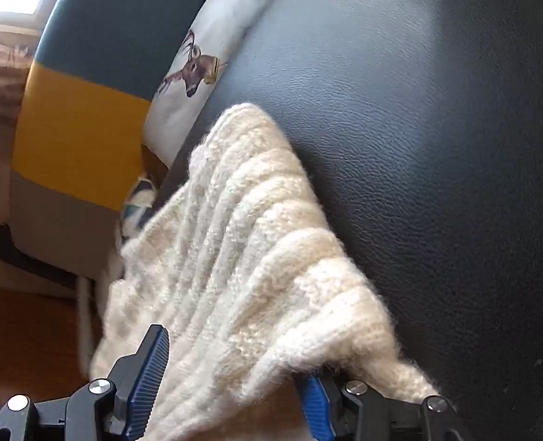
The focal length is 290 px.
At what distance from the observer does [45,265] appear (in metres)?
0.926

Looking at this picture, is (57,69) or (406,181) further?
(57,69)

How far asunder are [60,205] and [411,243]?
0.999 m

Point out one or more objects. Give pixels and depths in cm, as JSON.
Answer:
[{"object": "sweater", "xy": [246, 231], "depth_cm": 12.6}, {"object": "black seat", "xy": [443, 161], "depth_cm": 10.1}]

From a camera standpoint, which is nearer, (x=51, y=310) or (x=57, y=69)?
(x=57, y=69)

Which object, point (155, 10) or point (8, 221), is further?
point (8, 221)

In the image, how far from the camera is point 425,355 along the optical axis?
88 mm

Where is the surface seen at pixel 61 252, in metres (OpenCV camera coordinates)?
(-0.780, 0.105, 0.873)

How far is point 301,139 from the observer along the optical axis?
16.8 centimetres

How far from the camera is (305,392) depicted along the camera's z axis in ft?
0.275

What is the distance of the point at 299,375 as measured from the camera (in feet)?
0.296

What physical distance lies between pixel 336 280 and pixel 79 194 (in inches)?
36.54

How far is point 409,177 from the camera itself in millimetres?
112

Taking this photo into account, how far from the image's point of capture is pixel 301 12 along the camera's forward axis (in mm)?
195

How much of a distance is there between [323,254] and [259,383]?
0.183 ft

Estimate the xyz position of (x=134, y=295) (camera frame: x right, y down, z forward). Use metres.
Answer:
(-0.137, 0.074, 0.261)

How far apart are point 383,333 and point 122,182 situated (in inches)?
34.65

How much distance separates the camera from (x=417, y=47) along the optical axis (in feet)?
0.378
